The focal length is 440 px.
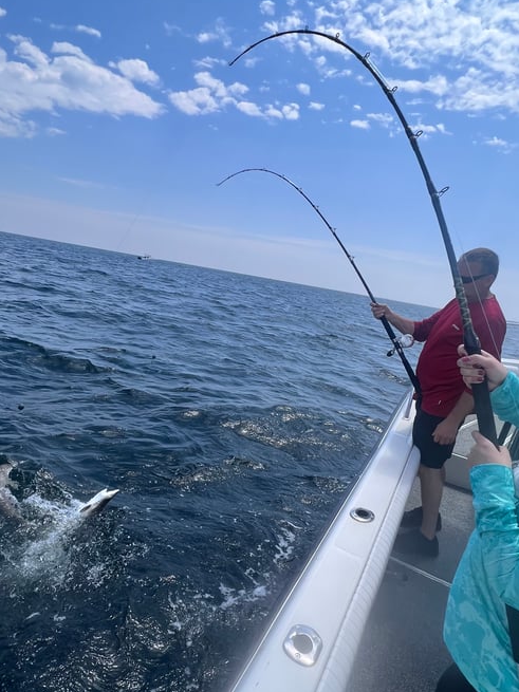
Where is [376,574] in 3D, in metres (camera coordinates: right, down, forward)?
(0.58, 1.14, 2.21)

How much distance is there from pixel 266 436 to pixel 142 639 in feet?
13.0

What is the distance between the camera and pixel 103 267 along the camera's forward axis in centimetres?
4049

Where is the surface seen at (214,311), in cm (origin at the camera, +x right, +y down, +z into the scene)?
(-231, -166, 2158)

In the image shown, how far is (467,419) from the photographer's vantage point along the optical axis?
18.7ft

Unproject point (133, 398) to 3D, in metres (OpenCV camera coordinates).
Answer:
(-2.19, 0.92, 7.42)

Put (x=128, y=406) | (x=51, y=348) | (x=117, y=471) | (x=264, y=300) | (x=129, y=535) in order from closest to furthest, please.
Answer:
(x=129, y=535), (x=117, y=471), (x=128, y=406), (x=51, y=348), (x=264, y=300)

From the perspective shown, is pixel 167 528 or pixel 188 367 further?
pixel 188 367

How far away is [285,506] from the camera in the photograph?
4.93 metres

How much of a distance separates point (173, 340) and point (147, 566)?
9649 mm

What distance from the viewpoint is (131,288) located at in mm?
25333

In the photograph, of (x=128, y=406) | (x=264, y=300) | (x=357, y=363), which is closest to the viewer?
(x=128, y=406)

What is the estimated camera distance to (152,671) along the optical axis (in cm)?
275

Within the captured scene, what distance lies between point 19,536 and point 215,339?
34.6 ft

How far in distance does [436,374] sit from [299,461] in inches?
127

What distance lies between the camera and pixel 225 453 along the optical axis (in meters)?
5.91

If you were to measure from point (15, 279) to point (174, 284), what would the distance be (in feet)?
52.3

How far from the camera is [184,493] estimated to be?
4.80m

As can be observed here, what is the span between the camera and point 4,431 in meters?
5.53

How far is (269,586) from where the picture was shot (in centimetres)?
367

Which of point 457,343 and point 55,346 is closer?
point 457,343

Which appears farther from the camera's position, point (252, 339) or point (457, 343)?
point (252, 339)

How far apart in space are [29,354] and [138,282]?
22448 millimetres
